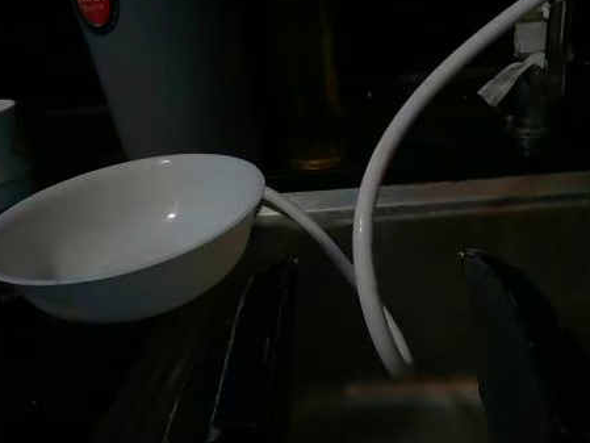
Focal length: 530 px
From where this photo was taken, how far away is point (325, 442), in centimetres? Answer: 46.9cm from the camera.
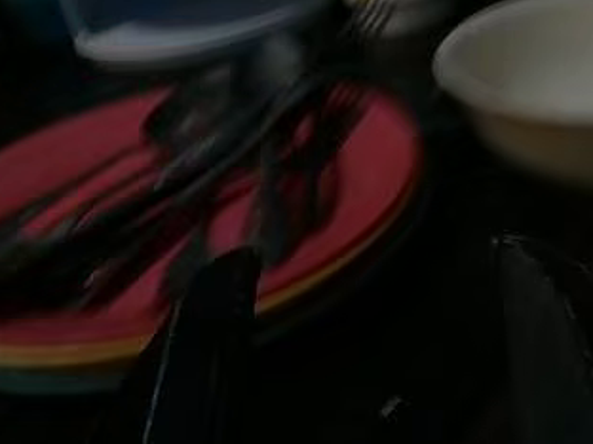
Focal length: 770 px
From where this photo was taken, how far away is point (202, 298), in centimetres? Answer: 9.4cm from the camera.
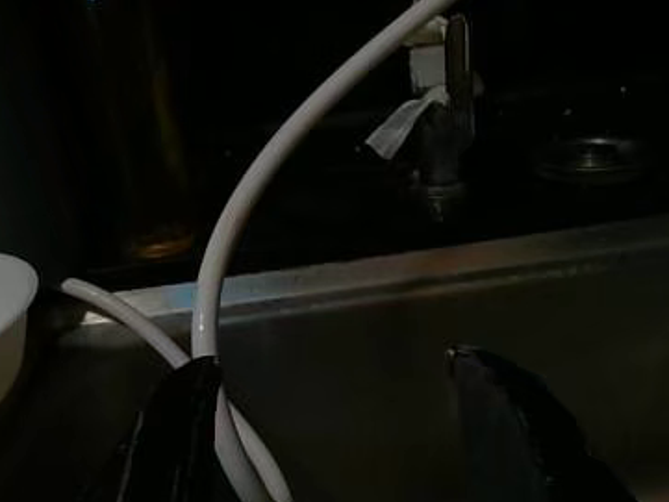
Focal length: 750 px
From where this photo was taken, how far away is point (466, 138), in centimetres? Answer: 44.2cm from the camera.
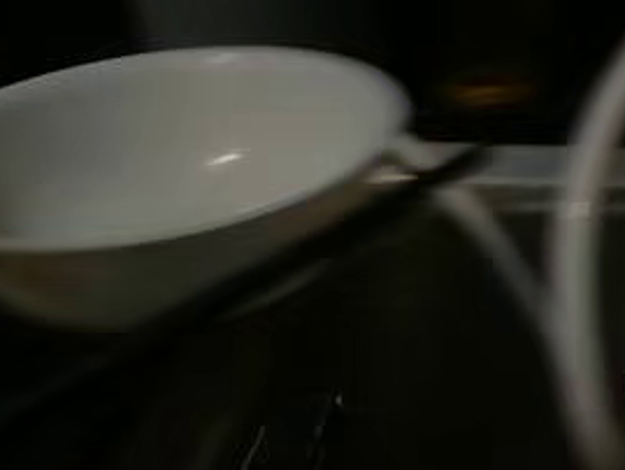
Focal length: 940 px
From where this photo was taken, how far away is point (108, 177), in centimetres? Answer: 35.4cm from the camera.
